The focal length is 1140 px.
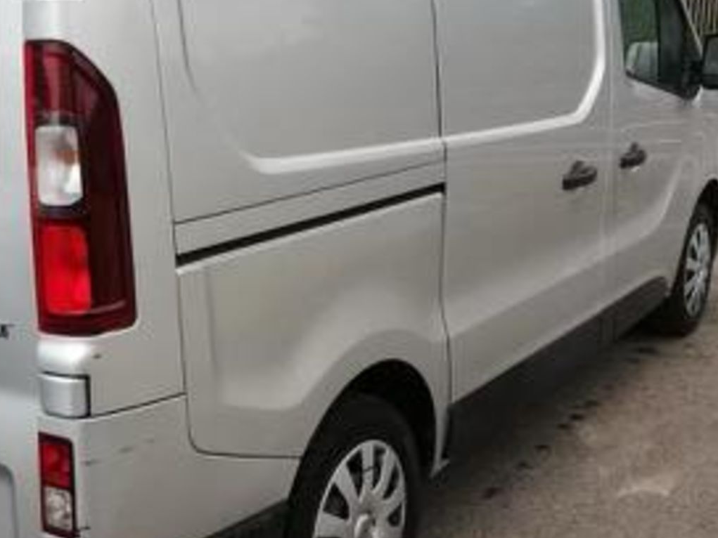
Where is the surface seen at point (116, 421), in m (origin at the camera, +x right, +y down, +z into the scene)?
(-0.46, 0.29, 2.15)

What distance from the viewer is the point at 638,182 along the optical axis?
4.78m

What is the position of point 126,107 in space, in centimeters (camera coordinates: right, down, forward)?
(-43, -30, 209)

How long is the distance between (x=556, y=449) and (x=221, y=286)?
2.45 m

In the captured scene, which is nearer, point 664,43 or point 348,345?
point 348,345

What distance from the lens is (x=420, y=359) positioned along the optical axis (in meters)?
3.18

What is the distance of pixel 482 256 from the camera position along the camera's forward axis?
3.51m

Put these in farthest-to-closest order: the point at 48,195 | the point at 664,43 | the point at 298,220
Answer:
the point at 664,43 > the point at 298,220 > the point at 48,195

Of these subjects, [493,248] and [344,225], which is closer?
[344,225]

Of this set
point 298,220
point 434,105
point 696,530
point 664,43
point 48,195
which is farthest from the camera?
point 664,43

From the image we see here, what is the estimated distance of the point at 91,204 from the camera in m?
2.06

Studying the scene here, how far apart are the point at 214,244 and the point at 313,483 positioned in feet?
2.47

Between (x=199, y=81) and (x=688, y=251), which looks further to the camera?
(x=688, y=251)

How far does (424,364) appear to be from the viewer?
3.21 metres

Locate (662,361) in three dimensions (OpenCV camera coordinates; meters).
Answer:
(1.43, 0.44, 5.55)

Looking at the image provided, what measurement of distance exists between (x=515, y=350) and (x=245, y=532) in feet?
4.99

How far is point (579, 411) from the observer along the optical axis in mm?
4872

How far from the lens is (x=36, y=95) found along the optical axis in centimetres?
202

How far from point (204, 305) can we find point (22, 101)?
55 cm

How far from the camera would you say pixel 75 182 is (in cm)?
205

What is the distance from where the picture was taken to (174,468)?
231cm

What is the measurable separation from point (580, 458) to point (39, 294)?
2778 mm

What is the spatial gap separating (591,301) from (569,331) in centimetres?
24
